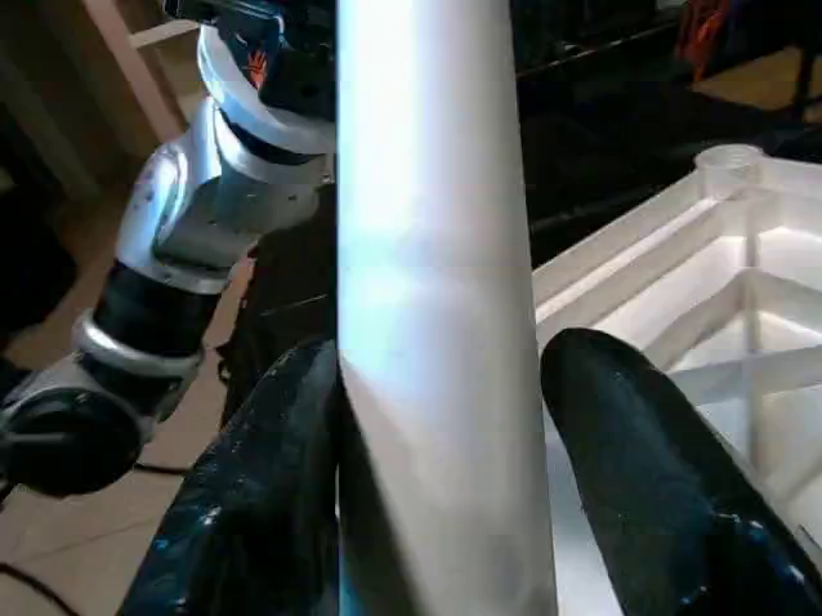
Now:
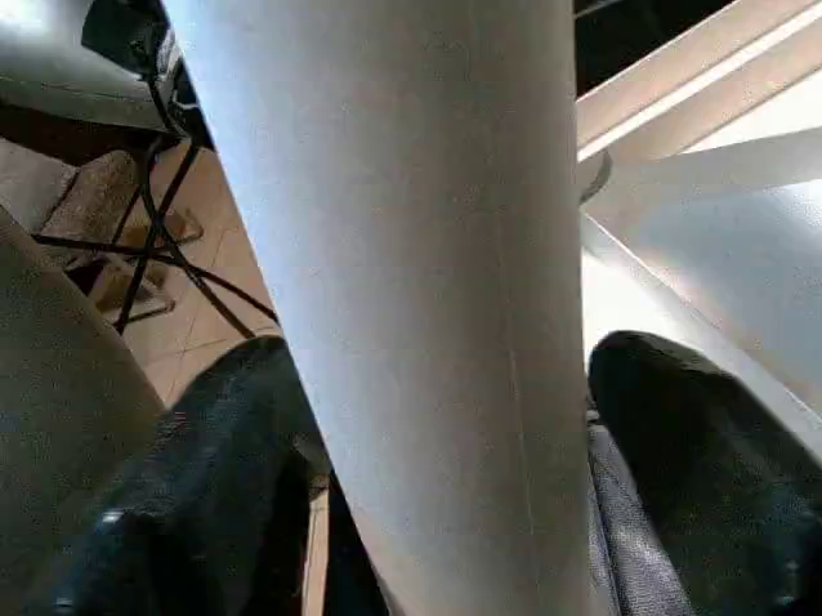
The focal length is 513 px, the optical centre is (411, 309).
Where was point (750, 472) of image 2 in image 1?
on the gripper
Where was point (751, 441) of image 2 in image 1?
on the gripper
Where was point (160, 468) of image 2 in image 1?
on the gripper
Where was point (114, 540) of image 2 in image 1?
on the gripper
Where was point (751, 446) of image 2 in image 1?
on the gripper
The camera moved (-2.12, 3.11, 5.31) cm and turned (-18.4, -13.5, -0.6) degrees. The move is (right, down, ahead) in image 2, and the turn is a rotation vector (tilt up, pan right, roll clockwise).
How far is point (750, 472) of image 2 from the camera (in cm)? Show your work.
Match in image 1: it moves with the camera, so can't triangulate
Estimated depth ≈ 6.2 cm
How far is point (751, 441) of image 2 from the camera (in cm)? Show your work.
Match in image 1: it moves with the camera, so can't triangulate
Estimated depth ≈ 6.4 cm
